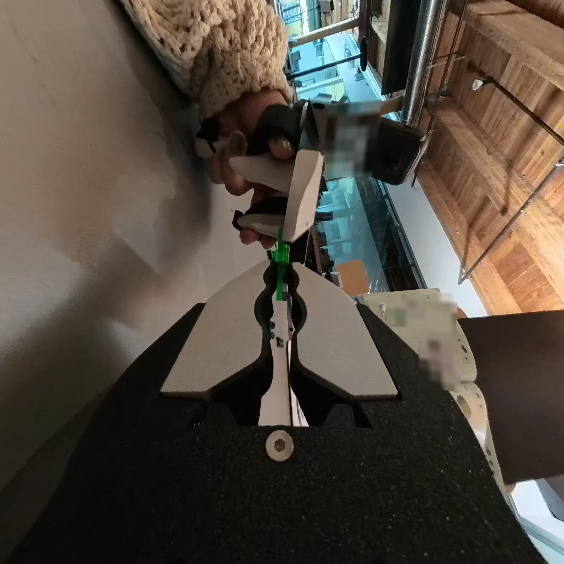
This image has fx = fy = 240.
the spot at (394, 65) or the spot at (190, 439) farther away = spot at (394, 65)
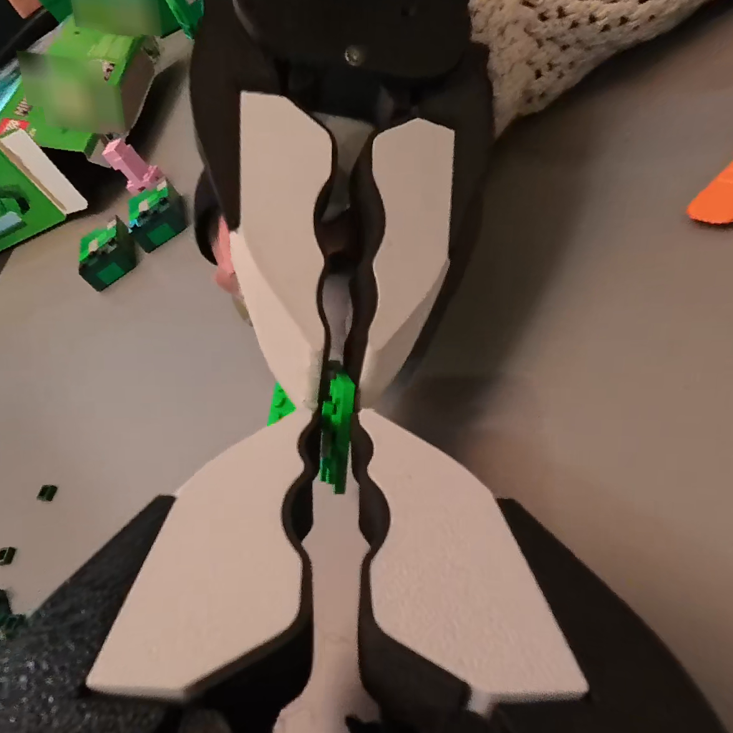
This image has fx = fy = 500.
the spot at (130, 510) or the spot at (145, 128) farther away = spot at (145, 128)
